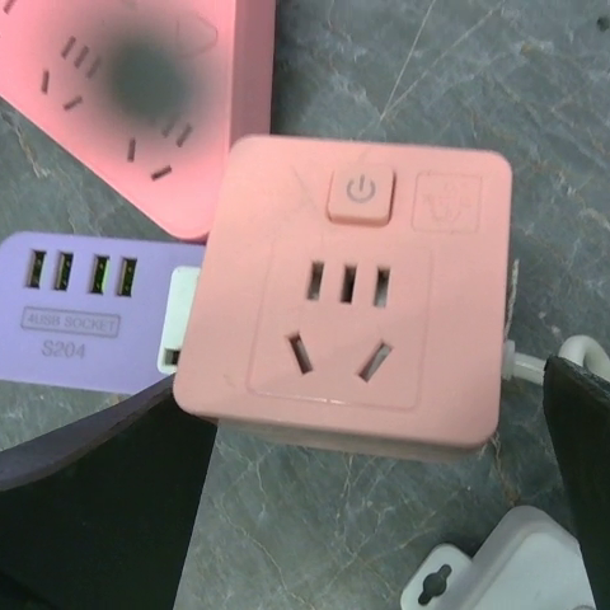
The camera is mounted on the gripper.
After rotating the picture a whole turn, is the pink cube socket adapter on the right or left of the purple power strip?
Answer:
right
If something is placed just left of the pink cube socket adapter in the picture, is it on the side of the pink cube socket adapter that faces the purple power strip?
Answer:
yes
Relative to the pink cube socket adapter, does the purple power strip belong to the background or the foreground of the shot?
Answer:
the background
